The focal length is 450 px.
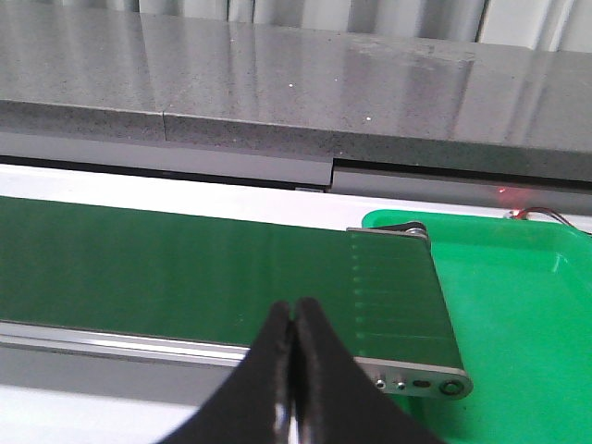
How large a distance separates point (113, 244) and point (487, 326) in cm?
34.3

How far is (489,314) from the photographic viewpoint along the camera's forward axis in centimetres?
43.9

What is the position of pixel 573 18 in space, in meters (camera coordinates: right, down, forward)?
(0.621, -0.429, 1.017)

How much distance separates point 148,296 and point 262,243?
109mm

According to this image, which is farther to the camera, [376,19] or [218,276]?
[376,19]

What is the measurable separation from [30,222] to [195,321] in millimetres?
195

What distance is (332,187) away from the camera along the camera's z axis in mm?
617

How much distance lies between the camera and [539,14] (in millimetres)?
1020

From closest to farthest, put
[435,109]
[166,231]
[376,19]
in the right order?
[166,231]
[435,109]
[376,19]

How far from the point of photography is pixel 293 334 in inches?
3.67

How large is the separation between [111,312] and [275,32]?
81.9 centimetres

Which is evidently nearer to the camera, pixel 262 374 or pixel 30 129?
pixel 262 374

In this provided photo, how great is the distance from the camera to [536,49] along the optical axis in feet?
3.407

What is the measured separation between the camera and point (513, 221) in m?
0.528

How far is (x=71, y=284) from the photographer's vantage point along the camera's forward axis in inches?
13.53

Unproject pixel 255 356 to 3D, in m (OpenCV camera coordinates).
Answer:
(-0.007, 0.027, 0.084)

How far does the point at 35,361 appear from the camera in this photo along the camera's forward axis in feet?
1.193

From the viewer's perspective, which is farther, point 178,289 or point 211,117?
point 211,117

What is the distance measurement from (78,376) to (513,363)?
35.5 centimetres

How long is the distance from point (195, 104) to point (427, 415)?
453mm

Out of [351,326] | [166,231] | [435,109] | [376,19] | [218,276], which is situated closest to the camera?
[351,326]

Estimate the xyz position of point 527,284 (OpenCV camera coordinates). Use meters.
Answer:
(0.247, 0.077, 0.483)

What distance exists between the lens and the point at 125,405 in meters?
0.338
